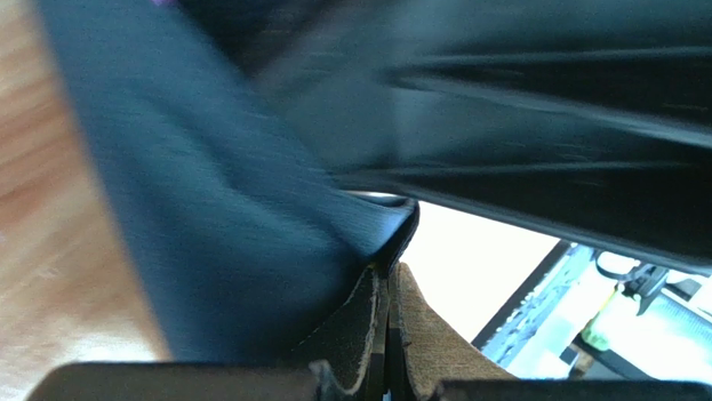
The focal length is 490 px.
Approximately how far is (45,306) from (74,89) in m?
0.037

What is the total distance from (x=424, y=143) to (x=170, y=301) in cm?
6.2

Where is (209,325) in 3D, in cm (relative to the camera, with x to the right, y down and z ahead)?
(-3.1, 2.7, 10.7)

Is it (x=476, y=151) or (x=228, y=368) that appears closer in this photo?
(x=228, y=368)

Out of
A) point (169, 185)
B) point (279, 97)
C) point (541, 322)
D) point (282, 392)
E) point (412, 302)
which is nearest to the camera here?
point (282, 392)

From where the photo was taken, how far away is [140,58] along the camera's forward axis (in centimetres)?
6.7

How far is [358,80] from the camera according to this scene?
0.057 metres

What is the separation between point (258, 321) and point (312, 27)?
0.077 metres

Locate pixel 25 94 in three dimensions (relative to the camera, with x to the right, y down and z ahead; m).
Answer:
(-0.041, -0.013, 0.065)

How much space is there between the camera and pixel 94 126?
0.233 ft

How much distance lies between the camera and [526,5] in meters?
0.047

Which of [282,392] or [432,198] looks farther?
[432,198]

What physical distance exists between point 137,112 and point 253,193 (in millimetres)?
23

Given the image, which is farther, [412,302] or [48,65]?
[412,302]

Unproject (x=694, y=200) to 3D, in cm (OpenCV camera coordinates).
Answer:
(4.5, 0.0, 6.2)

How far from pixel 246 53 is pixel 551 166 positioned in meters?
0.044

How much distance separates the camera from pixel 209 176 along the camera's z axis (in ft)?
0.274

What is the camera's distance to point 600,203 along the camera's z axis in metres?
0.065

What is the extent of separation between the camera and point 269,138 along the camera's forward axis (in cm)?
7.5

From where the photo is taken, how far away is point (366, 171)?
7.3cm

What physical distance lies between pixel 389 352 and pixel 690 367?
13.791 ft

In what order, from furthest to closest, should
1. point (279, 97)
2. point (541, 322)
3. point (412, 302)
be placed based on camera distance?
point (541, 322), point (412, 302), point (279, 97)

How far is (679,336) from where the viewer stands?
344.3cm
